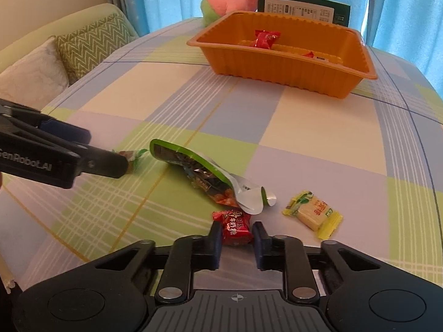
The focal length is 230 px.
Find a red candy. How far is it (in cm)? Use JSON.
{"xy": [234, 225], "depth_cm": 14.4}
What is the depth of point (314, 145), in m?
0.24
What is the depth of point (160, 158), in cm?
19.2
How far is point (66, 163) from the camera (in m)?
0.11
